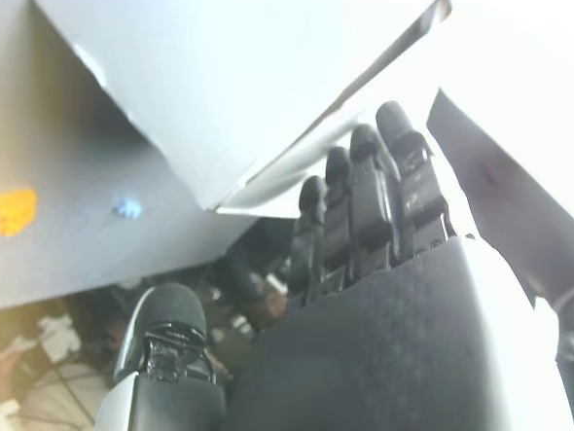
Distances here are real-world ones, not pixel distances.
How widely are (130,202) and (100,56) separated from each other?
10.64 inches

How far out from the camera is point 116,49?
0.555ft

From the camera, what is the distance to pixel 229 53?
5.74 inches

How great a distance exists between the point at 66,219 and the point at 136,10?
0.897 feet

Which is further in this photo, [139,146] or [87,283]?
[87,283]

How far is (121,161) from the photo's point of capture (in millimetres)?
349

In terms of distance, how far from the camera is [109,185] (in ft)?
1.199

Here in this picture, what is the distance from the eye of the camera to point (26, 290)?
409 millimetres

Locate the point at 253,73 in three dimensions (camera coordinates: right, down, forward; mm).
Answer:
(-14, -60, 142)

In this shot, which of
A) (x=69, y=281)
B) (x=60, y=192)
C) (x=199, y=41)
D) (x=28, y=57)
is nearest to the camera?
(x=199, y=41)

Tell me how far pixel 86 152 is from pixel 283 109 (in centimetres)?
25.0

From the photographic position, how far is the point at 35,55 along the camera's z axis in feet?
0.720

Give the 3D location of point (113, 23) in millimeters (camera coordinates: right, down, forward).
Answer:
(-85, -94, 171)

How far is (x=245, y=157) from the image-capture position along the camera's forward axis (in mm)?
142

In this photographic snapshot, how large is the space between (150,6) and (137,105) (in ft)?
0.154

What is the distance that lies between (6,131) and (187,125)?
7.08 inches

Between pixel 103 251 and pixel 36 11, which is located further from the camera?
pixel 103 251

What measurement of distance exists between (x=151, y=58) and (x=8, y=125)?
0.154m

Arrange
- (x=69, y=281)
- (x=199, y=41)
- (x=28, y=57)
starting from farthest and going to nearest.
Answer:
(x=69, y=281)
(x=28, y=57)
(x=199, y=41)

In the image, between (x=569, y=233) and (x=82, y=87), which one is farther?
(x=569, y=233)

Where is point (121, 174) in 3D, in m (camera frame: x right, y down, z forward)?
(-0.176, -0.043, 0.363)

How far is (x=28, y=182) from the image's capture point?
0.292 m

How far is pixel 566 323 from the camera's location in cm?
38.1
